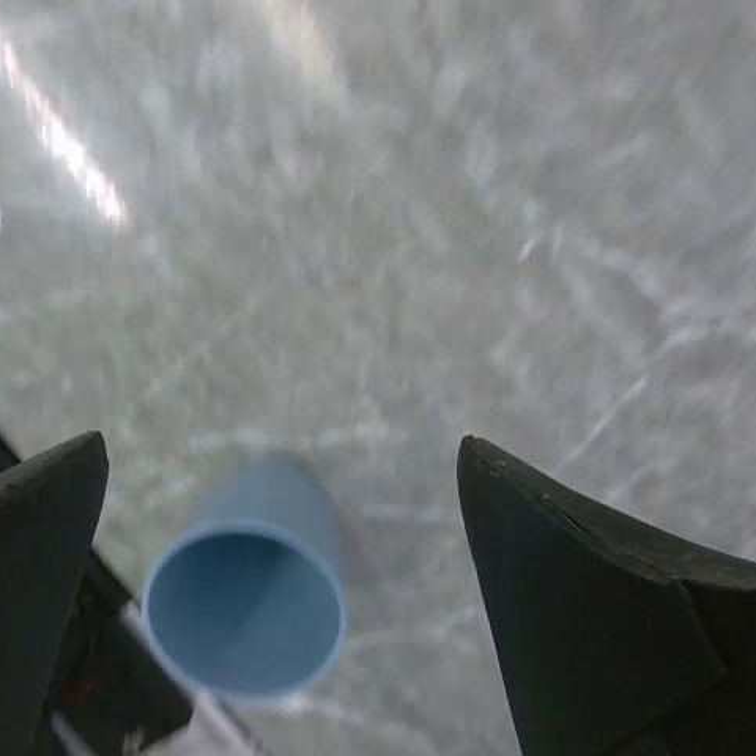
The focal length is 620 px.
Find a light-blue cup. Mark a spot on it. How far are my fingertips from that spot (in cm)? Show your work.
Where the fingertips would meet: at (277, 452), depth ≈ 14.9 cm
Light-blue cup: at (244, 615), depth ≈ 28.0 cm
Ahead = object depth − fingertip depth = 28.0 − 14.9 = 13.1 cm
Right of the fingertips ≈ -1.9 cm
Down from the fingertips ≈ 9.0 cm
Total distance = √(ahead² + right² + down²) = √(13.1² + (-1.9)² + 9.0²) = 16.0 cm
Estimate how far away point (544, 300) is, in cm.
30.4
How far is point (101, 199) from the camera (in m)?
0.305
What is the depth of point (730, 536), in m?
0.328
